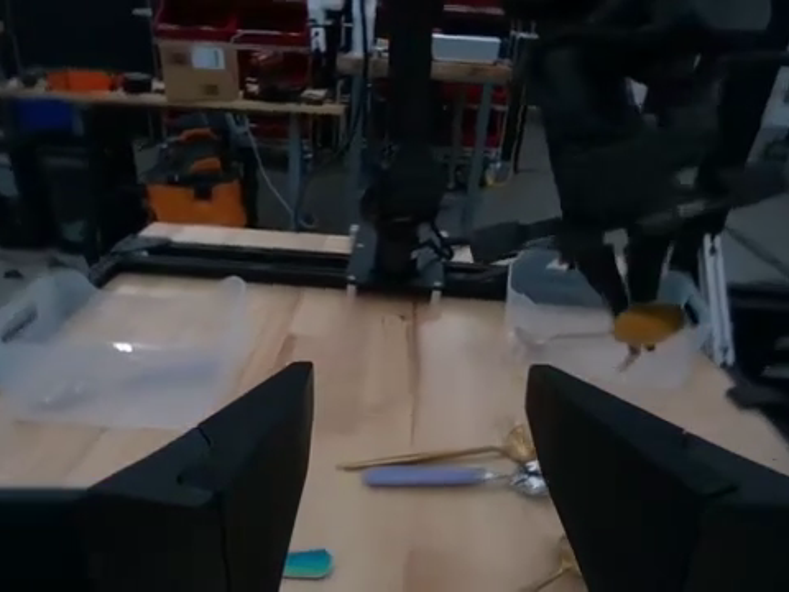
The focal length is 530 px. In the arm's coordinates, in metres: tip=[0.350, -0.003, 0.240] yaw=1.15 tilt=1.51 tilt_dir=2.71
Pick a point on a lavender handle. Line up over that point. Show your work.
Lavender handle: pixel (383, 476)
Spot straight below the gripper: below the image
Gap right in the image ≈ 0.002 m
Gap up in the image ≈ 0.230 m
Image right, in the arm's axes = (cos(yaw), sin(yaw)) = (cos(1.15), sin(1.15)) = (0.408, 0.913)
Image up, in the arm's axes = (-sin(yaw), cos(yaw)) = (-0.913, 0.408)
Move = gap right × image right + gap up × image up = 0.002 × (0.408, 0.913) + 0.230 × (-0.913, 0.408) = (-0.209, 0.096) m
Goal = tip + move = (0.350, -0.003) + (-0.209, 0.096) = (0.141, 0.093) m
Distance to move = √((-0.209)² + 0.096²) = 0.230 m
Lined up before moving (within 0.02 m)? 0.230 ≥ 0.02, so no
